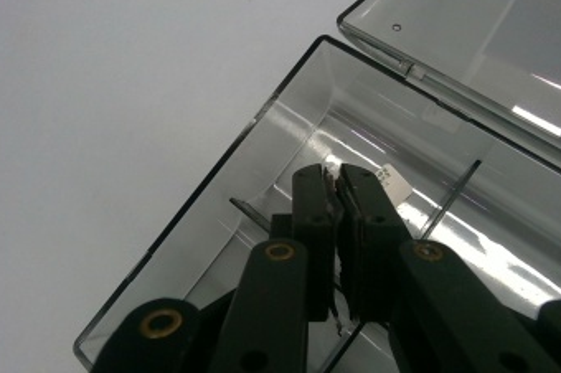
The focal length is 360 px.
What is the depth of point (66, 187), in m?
0.173
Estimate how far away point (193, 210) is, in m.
0.112
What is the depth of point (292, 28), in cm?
17.2
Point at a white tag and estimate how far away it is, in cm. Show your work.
Pixel: (398, 187)
Edge pixels: (380, 170), (405, 199)
Size in the image = sqrt((405 - 380)**2 + (199 - 170)**2) = 38 px
Physical size ~ 1.4 cm
Distance = focal length * physical size / size in the image = 360 * 1.4 / 38 = 13.3 cm
